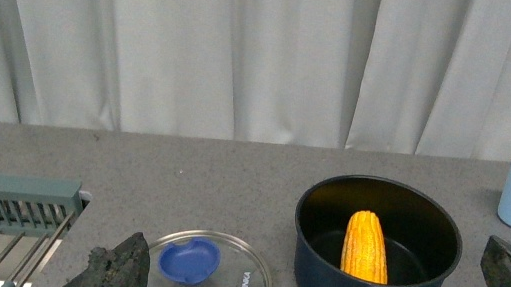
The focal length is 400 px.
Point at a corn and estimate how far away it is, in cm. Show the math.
Pixel: (363, 261)
Endpoints: (343, 247), (384, 247)
Size in pixels = 384 − 343 = 41 px
Physical size ≈ 4.3 cm
Depth = focal length × physical size ÷ size in pixels = 400 × 4.3 ÷ 41 = 42.0 cm
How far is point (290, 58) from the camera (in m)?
0.623
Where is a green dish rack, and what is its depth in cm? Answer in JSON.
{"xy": [14, 219], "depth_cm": 59.2}
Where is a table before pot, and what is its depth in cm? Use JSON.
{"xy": [159, 186], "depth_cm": 58.7}
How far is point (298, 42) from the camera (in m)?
0.602
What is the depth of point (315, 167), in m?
0.654
